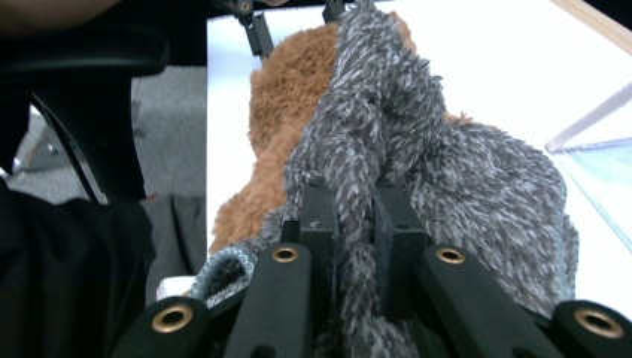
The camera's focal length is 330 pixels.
[request] Camera-to-grey knit sweater @ (447, 202) range?
[reply] Roughly 103mm
[request] Camera-to-spot at pixel (157, 151) range?
[reply] Roughly 1225mm
[request] Camera-to-spot at pixel (191, 146) range?
[reply] Roughly 1241mm
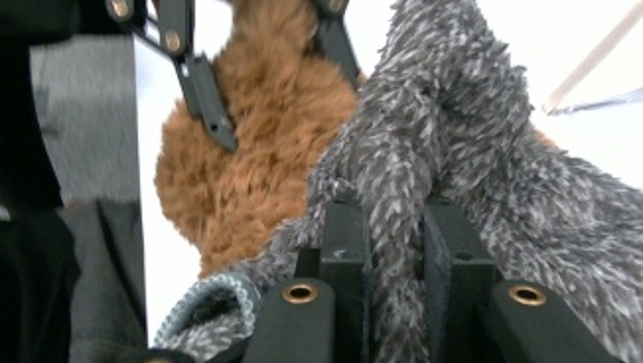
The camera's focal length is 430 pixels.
[request] Camera-to-grey knit sweater @ (519, 194) range?
[reply] Roughly 108mm
[request] Camera-to-spot at pixel (574, 95) range?
[reply] Roughly 345mm
[request] Camera-to-spot at pixel (523, 10) range?
[reply] Roughly 429mm
